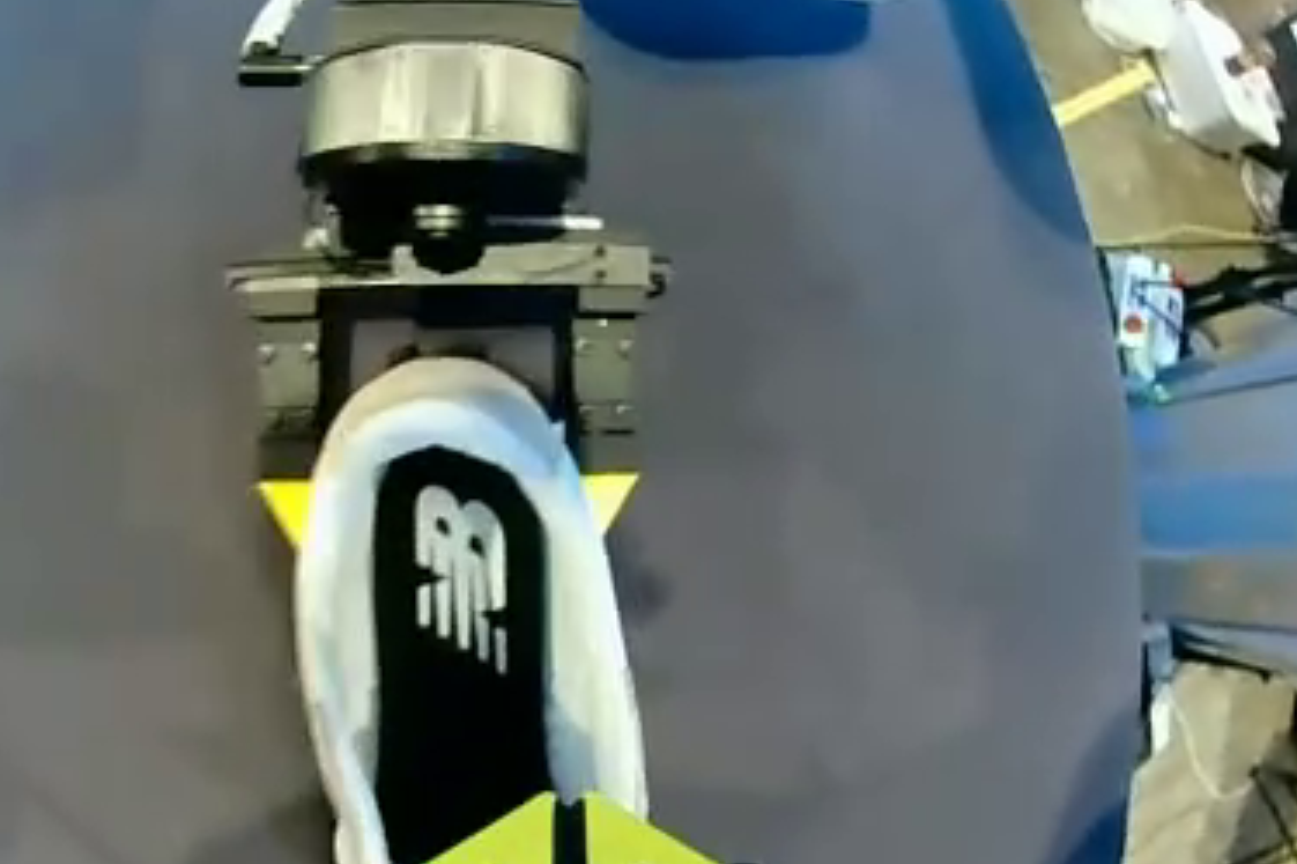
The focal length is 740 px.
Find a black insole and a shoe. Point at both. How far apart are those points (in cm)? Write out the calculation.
Black insole: at (459, 553), depth ≈ 23.4 cm
Shoe: at (459, 640), depth ≈ 23.6 cm
Gap in the image plane ≈ 2.9 cm
Depth gap = 23.6 - 23.4 = 0.2 cm
Distance = √(gap in the image plane² + depth gap²) = √(2.9² + 0.2²) = 2.9 cm
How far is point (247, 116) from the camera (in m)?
0.266
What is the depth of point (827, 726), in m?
0.291
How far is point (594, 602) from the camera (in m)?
0.194
